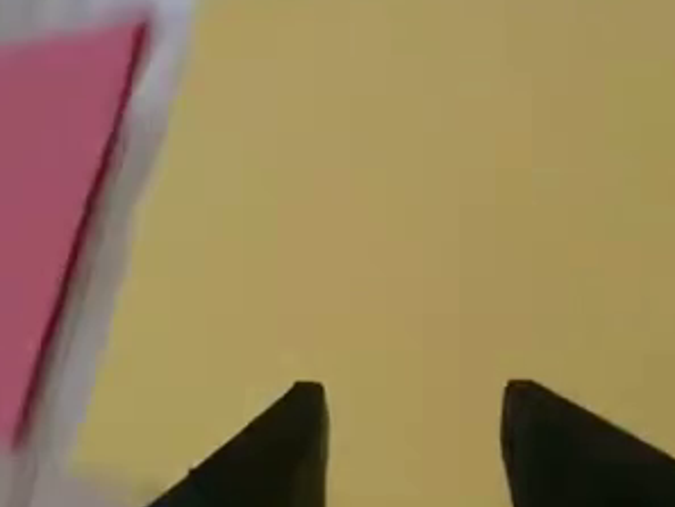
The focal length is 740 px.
Input: If you measured from the camera, would the spot at pixel column 271, row 67 or the spot at pixel column 439, row 62 be closer?
Output: the spot at pixel column 439, row 62
Input: Compare the spot at pixel column 453, row 371 with the spot at pixel column 128, row 328: which one is closer to the camera?
Output: the spot at pixel column 453, row 371
Input: Range to the spot at pixel column 269, row 401 (inches)?
Output: roughly 10 inches
